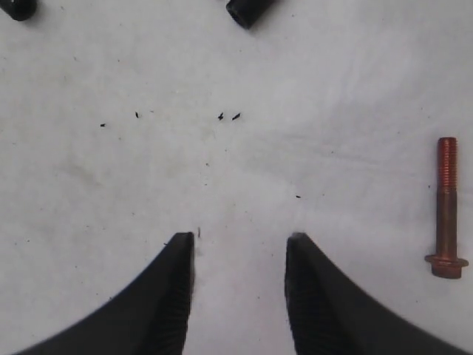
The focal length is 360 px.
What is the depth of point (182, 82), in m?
0.212
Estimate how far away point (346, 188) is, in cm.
20.7
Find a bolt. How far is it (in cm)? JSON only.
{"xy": [445, 208], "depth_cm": 19.7}
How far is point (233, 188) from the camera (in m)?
0.212
